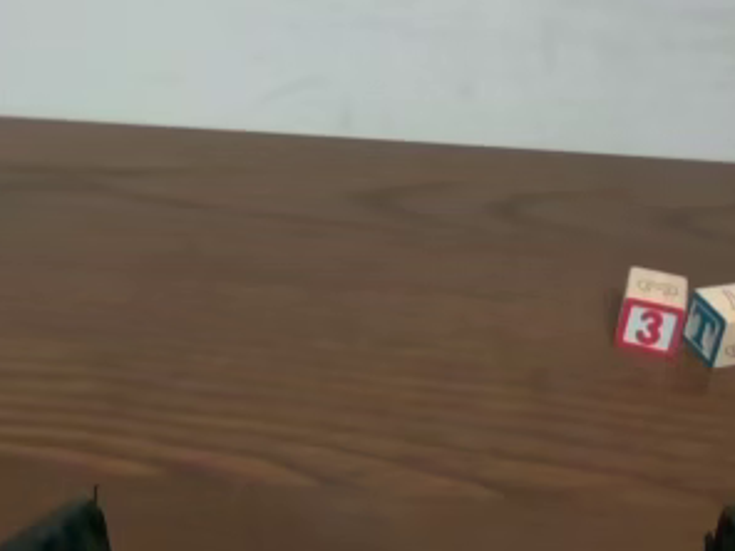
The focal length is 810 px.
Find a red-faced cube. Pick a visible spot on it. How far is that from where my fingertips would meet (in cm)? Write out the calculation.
Where the fingertips would meet: at (403, 544), depth ≈ 9.5 cm
Red-faced cube: at (656, 291), depth ≈ 40.2 cm
Ahead = object depth − fingertip depth = 40.2 − 9.5 = 30.7 cm
Right of the fingertips ≈ 12.3 cm
Down from the fingertips ≈ -1.8 cm
Straight-line distance = √(ahead² + right² + down²) = √(30.7² + 12.3² + (-1.8)²) = 33.1 cm
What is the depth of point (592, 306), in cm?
44.2
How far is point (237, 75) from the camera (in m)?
0.612
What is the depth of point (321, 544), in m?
0.294
